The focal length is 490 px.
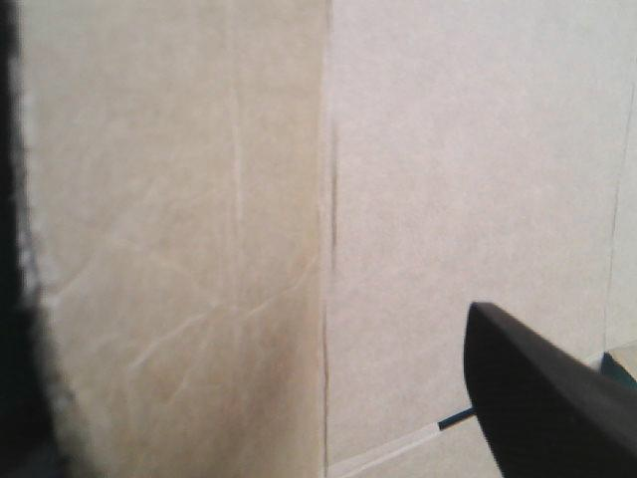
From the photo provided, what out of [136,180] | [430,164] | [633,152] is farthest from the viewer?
[633,152]

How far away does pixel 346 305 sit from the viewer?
6.98 inches

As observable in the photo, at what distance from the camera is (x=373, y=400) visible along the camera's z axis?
0.639 feet

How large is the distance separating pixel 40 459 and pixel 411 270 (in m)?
0.146

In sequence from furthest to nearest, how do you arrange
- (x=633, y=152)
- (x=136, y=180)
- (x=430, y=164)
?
(x=633, y=152) → (x=430, y=164) → (x=136, y=180)

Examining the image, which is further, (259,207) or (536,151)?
(536,151)

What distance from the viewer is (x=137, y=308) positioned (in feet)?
0.437

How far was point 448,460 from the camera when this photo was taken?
0.230 meters

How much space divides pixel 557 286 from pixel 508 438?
16.7 centimetres

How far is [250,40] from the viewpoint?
13.7 cm

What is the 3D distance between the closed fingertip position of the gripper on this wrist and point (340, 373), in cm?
6.9

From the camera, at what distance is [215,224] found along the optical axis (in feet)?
0.469

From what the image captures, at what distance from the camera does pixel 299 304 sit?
0.165 m

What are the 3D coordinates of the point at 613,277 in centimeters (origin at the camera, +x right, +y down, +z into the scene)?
(16.1, 3.4, 26.8)

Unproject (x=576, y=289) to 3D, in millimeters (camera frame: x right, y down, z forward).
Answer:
(133, 38, 253)

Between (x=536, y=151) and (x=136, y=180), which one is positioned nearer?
(x=136, y=180)

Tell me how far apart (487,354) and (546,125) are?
0.468 ft

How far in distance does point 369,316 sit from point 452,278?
0.140 ft

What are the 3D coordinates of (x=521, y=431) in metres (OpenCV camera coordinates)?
(0.038, 0.040, 0.092)

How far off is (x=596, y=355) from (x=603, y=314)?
24 mm

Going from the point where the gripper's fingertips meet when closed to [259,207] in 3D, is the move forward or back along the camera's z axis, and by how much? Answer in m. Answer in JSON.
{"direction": "forward", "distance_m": 0.030}

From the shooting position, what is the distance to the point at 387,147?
172mm

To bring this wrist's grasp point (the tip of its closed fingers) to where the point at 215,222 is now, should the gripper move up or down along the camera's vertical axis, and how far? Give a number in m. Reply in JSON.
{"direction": "up", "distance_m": 0.029}

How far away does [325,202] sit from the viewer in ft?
0.535

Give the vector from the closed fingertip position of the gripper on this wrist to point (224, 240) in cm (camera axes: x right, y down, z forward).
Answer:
(-2.8, -2.4, 2.5)

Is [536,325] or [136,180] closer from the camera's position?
[136,180]

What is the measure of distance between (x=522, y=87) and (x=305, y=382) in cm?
14.4
